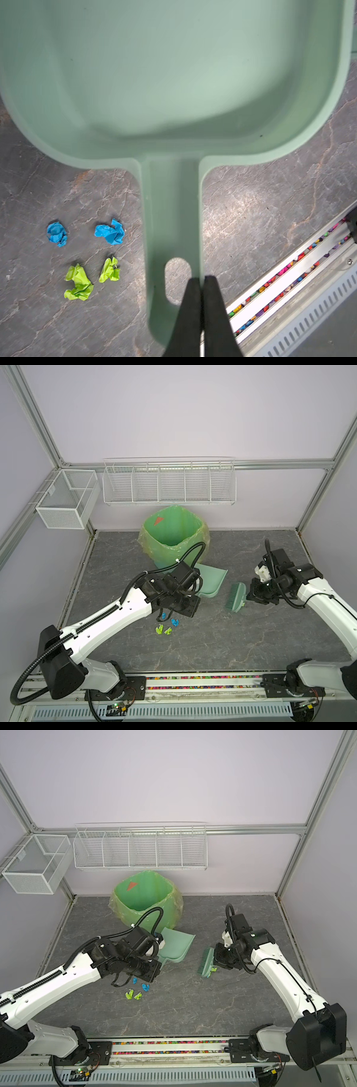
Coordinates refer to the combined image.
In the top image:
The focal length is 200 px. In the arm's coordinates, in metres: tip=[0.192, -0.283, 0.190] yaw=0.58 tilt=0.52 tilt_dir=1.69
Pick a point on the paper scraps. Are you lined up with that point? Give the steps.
Paper scraps: pixel (110, 231)
Going straight down, the gripper lands at: (162, 216)
Error right in the image ≈ -0.065 m
Error up in the image ≈ -0.013 m
Image right, in the arm's axes = (cos(yaw), sin(yaw)) = (cos(0.58), sin(0.58)) = (0.836, 0.548)
Image up, in the arm's axes = (-sin(yaw), cos(yaw)) = (-0.548, 0.836)
Move = error right * image right + error up * image up = -0.065 * (0.836, 0.548) + (-0.013) * (-0.548, 0.836) = (-0.047, -0.046) m
Target = tip + move = (0.192, -0.283) + (-0.047, -0.046) = (0.145, -0.329) m
Distance to move = sqrt((-0.047)^2 + (-0.046)^2) = 0.066 m
Lined up (within 0.02 m)? 0.066 >= 0.02, so no
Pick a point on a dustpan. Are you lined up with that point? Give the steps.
Dustpan: pixel (171, 77)
Going straight down, the gripper lands at: (162, 216)
Error right in the image ≈ -0.009 m, after correcting for the viewing angle (in raw pixels, the point is right of the landing spot)
Error up in the image ≈ 0.099 m
Image right, in the arm's axes = (cos(yaw), sin(yaw)) = (cos(0.58), sin(0.58)) = (0.836, 0.548)
Image up, in the arm's axes = (-sin(yaw), cos(yaw)) = (-0.548, 0.836)
Move = error right * image right + error up * image up = -0.009 * (0.836, 0.548) + 0.099 * (-0.548, 0.836) = (-0.062, 0.078) m
Target = tip + move = (0.192, -0.283) + (-0.062, 0.078) = (0.130, -0.205) m
Distance to move = sqrt((-0.062)^2 + 0.078^2) = 0.100 m
Lined up (within 0.02 m)? 0.100 >= 0.02, so no
